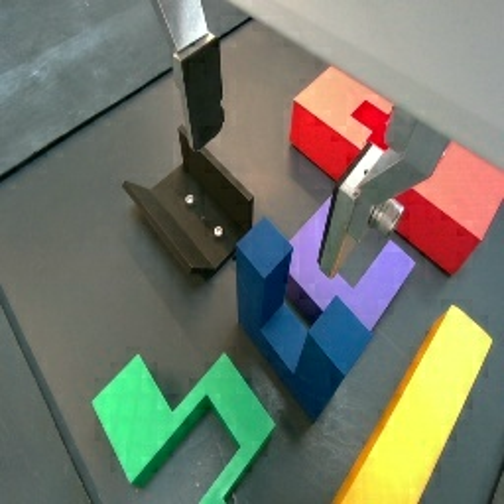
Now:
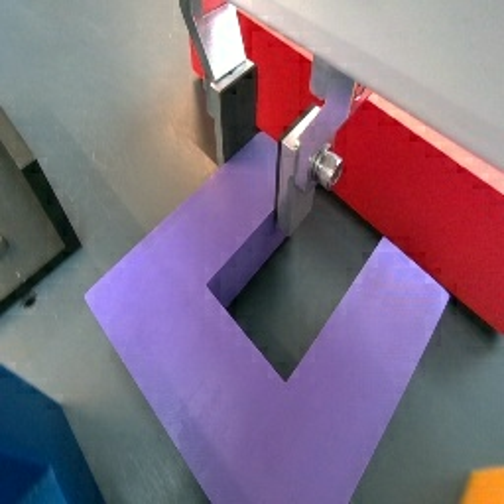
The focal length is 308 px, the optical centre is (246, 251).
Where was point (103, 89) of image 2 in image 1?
[242, 152]
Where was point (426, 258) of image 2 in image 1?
[415, 240]
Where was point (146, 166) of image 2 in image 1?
[274, 195]
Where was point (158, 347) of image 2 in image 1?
[306, 270]
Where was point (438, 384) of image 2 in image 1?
[420, 294]
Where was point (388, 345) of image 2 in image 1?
[397, 271]
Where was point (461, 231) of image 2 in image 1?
[429, 227]
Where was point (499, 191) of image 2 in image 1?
[441, 210]
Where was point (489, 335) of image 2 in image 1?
[445, 275]
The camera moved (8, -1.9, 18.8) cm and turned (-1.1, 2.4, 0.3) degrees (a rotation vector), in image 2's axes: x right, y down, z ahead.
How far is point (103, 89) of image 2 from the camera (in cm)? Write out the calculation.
Same point in image 1: (242, 152)
Lens distortion: small, but non-square pixels can throw off triangulation
Estimated depth: about 22.1 cm
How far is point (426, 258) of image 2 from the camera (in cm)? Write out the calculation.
Same point in image 1: (415, 240)
Lens distortion: small
Without the rotation = (415, 240) rotated by (1.1, -2.4, -0.3) degrees = (399, 234)
Shift in x = 399 - 426 = -27 px
Pixels from centre = 399 - 246 = 153 px
Depth = (focal length * move right - pixels from centre * move ahead) / shift = (308 * 8 - 153 * 18.8) / (-27) = (2464 - 2876.4) / (-27) = -412.4 / (-27) = 15.3 cm
